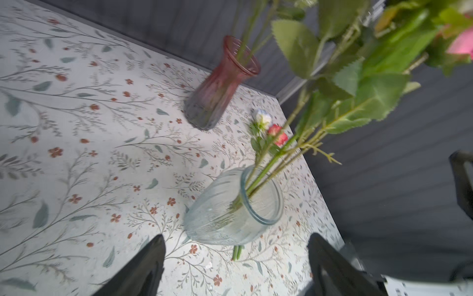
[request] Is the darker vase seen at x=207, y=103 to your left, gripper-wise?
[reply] yep
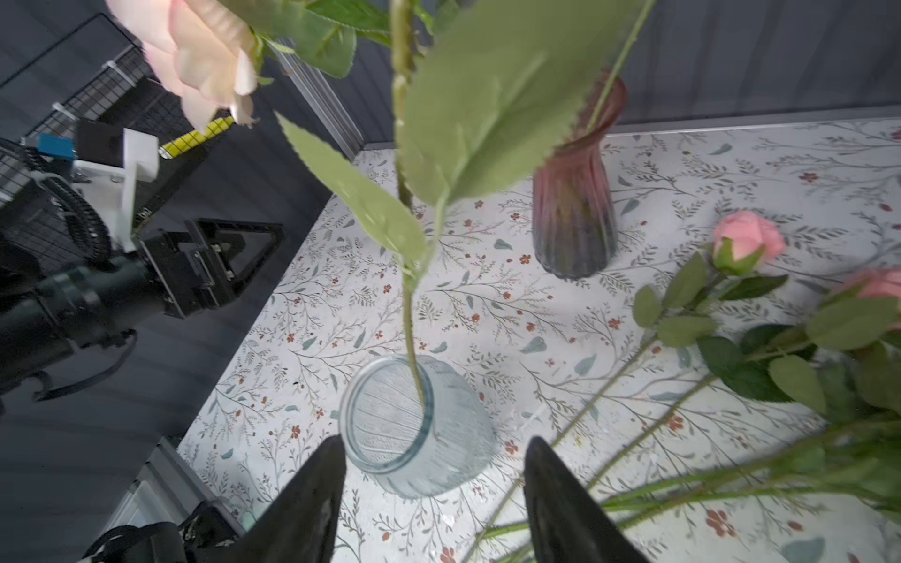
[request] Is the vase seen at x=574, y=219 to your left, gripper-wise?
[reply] nope
